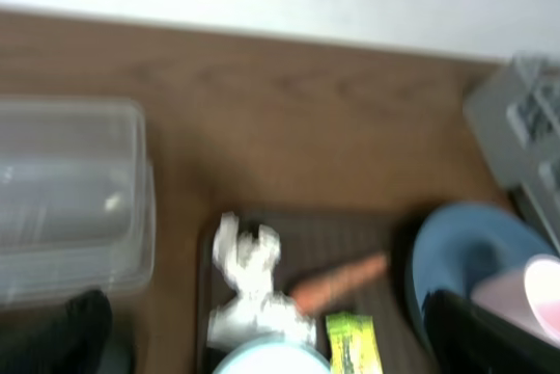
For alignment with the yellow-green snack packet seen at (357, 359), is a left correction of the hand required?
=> no
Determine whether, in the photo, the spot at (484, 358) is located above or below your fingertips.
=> below
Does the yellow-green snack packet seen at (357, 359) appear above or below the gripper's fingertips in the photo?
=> below
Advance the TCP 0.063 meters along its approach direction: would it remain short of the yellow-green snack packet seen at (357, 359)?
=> yes
